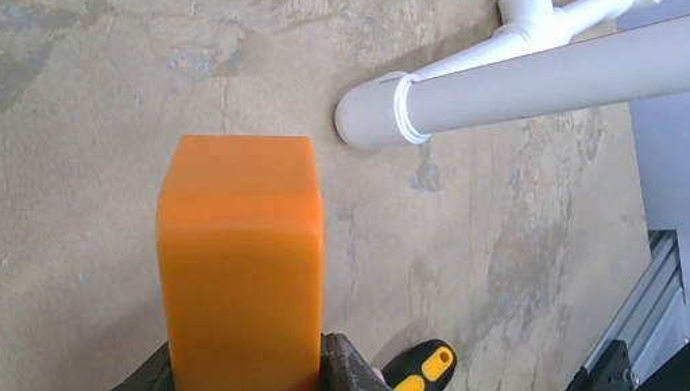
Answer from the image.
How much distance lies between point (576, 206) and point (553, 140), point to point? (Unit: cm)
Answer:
approximately 7.1 centimeters
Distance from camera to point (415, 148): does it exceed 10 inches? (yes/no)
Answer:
yes
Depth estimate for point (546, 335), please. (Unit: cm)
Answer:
approximately 48.7 centimeters
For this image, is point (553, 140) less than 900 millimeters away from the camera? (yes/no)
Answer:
yes
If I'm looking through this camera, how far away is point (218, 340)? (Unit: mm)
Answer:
approximately 110 millimeters
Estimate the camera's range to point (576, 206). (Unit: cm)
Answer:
approximately 53.1 centimeters
